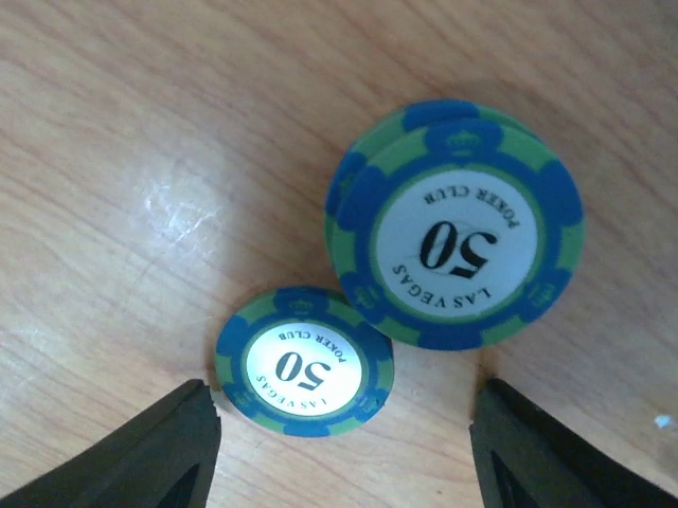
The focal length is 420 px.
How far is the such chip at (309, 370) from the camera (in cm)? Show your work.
Physical span ≈ 3.9 cm
Edges: (242, 308), (364, 421)
Span in the image = √((364 − 242)² + (421 − 308)²) = 166 px
Distance from the camera = focal length × physical span / span in the image = 420 × 3.9 / 166 = 9.9 cm
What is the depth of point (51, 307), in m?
0.093
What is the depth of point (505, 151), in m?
0.060
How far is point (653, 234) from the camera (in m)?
0.077
